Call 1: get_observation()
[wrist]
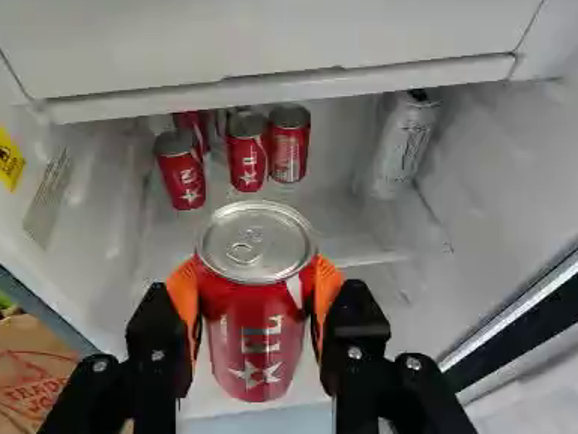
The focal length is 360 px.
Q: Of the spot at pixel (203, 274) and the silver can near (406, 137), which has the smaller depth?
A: The spot at pixel (203, 274).
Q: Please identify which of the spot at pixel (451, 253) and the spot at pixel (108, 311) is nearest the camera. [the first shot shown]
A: The spot at pixel (108, 311).
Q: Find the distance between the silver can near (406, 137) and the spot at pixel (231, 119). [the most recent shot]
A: 20.7 cm.
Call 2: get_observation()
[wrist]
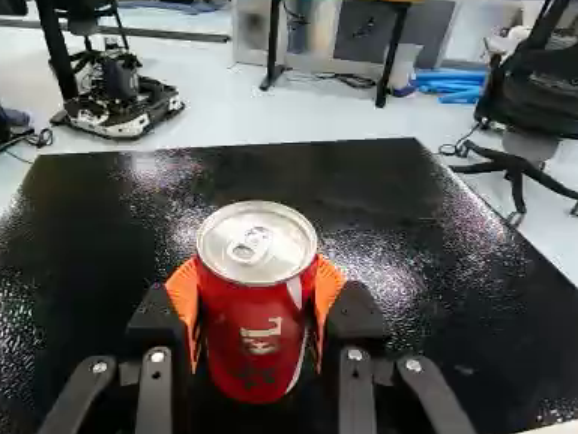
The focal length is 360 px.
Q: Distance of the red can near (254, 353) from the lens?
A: 17.4 cm.
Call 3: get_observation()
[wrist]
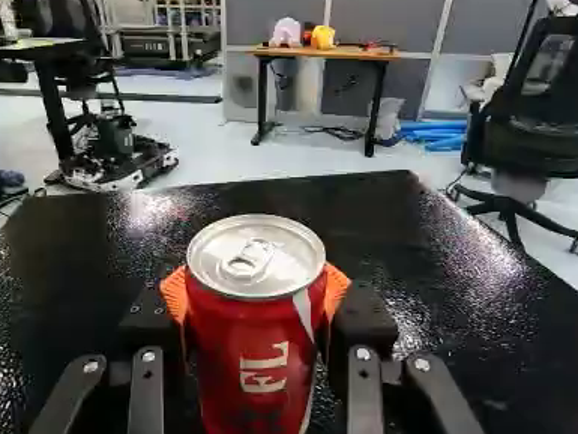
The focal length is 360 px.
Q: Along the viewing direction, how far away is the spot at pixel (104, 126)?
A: 199.4 cm.
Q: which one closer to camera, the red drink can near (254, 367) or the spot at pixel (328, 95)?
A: The red drink can near (254, 367).
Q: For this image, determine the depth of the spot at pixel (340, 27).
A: 281.2 cm.
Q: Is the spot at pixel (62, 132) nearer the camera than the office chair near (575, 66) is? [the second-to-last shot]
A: No.
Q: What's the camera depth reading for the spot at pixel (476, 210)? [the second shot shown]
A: 37.3 cm.
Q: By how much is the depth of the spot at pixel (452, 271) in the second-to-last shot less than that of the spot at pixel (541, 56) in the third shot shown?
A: 119.0 cm.
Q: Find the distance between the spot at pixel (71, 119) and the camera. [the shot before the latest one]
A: 196.1 cm.
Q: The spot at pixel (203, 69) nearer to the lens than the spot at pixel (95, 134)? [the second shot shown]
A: No.
